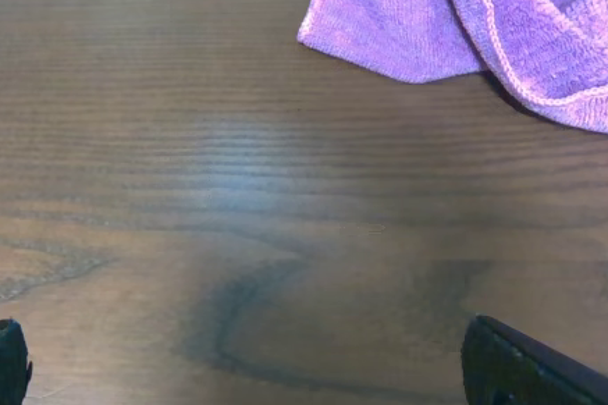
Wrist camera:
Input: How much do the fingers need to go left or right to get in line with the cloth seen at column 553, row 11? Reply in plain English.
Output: The sideways correction needed to align the end effector with the cloth seen at column 553, row 11 is 5.4 inches right.
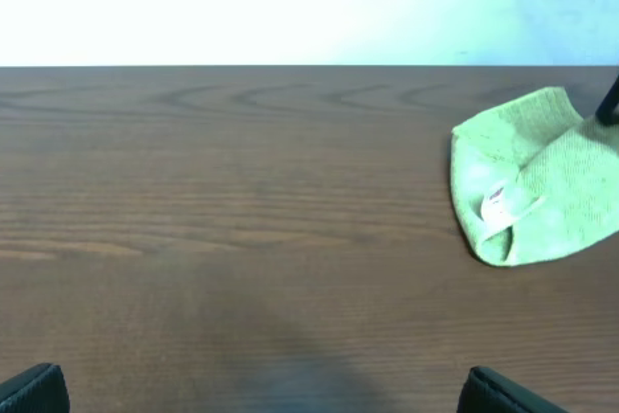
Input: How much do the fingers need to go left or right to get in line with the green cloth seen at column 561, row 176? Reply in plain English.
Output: The sideways correction needed to align the end effector with the green cloth seen at column 561, row 176 is 10.3 inches right.
